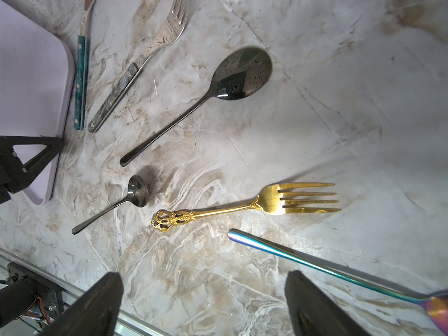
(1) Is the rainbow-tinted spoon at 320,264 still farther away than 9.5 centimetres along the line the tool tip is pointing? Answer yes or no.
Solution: No
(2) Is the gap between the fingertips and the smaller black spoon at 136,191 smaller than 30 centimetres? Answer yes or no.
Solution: Yes
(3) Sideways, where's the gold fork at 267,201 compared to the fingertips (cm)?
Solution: Right: 5.8 centimetres
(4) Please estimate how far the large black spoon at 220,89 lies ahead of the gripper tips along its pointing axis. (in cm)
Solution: Approx. 13.9 centimetres
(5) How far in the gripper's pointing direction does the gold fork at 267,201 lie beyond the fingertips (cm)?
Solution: Approx. 9.1 centimetres
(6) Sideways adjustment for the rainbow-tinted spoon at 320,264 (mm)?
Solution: Right: 103 millimetres
